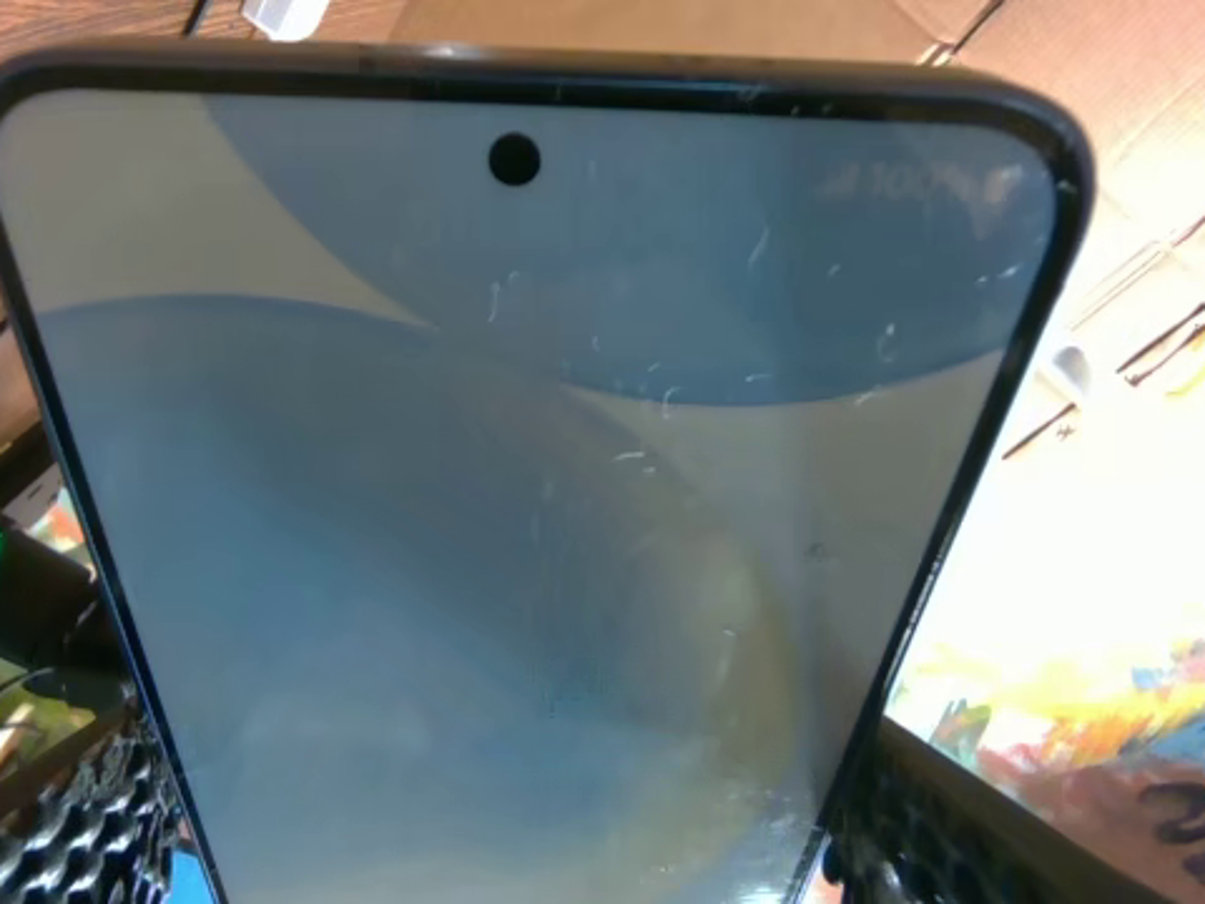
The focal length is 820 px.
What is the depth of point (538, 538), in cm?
7.2
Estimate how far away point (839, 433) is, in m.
0.066
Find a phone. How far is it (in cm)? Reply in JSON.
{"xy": [528, 340], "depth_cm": 6.3}
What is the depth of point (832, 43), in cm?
76.5
